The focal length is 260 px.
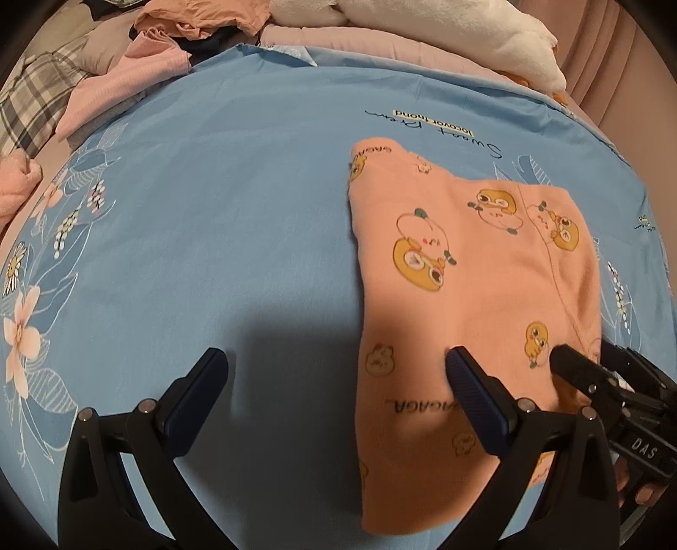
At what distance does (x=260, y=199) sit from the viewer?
0.17 metres

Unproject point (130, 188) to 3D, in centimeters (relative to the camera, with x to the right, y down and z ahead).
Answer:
(-18.4, -8.0, 16.3)

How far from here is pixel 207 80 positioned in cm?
25.6

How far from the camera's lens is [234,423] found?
10.0 cm

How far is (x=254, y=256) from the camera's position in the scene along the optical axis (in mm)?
144

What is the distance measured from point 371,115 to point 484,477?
1.027 feet

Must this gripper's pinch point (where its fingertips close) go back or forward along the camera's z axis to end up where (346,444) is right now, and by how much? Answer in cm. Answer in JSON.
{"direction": "back", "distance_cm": 2.9}

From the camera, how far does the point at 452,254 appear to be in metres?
0.13

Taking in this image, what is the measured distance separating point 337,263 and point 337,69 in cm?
30.1

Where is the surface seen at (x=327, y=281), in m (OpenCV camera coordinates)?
(-0.007, 0.000, 0.142)

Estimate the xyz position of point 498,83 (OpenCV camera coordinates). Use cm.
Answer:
(24.6, -30.7, 26.3)

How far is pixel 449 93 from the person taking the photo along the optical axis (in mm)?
274

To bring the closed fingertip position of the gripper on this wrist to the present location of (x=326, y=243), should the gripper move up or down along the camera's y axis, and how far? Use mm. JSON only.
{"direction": "up", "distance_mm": 56}

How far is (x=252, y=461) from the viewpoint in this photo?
0.303 ft

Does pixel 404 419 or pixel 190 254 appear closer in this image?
pixel 404 419

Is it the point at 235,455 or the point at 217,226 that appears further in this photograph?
the point at 217,226

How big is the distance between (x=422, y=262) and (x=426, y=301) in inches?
0.78

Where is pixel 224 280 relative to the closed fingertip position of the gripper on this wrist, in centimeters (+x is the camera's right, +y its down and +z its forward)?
(-6.4, -3.5, 0.4)

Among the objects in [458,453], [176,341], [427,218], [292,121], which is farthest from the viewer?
[292,121]

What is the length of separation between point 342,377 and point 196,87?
393 mm

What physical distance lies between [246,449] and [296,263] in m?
0.10

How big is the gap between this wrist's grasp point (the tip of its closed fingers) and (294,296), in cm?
3.6

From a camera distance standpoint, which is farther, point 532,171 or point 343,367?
point 532,171

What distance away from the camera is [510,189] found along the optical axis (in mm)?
159

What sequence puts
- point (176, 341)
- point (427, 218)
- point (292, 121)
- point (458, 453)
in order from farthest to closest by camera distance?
point (292, 121) > point (427, 218) > point (176, 341) > point (458, 453)

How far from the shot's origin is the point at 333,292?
0.14m

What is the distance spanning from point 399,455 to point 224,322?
10.3 centimetres
